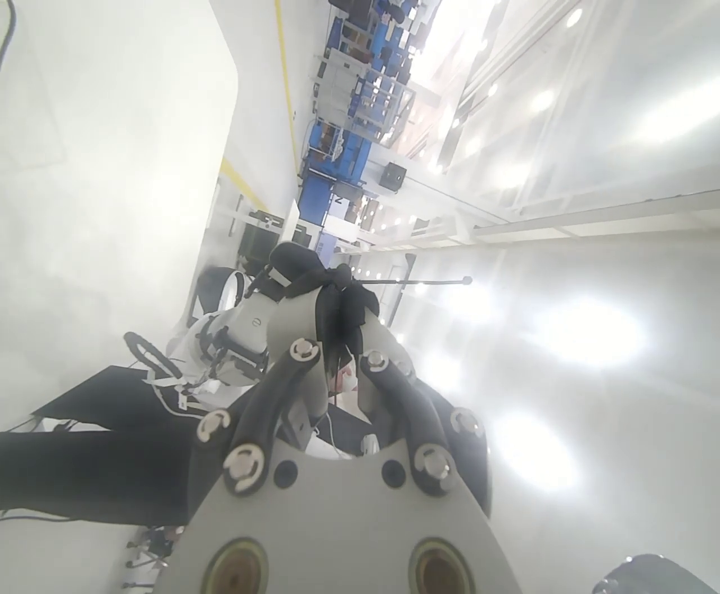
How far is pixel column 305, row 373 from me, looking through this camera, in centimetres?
8.8 centimetres.
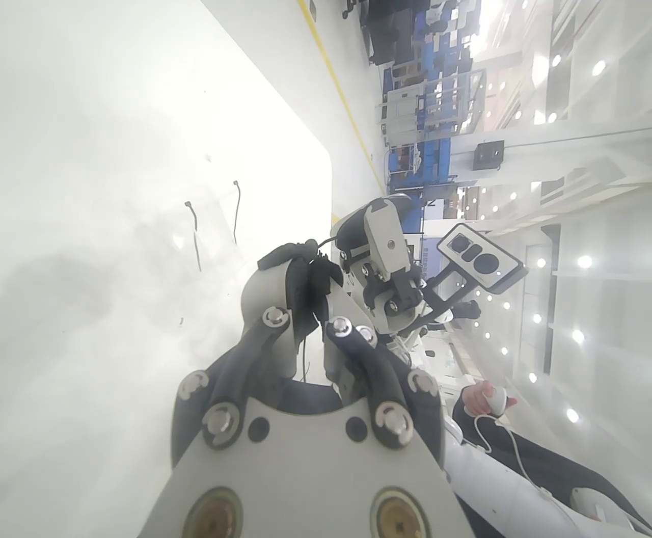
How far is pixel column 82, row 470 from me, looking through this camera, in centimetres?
19.5 centimetres.
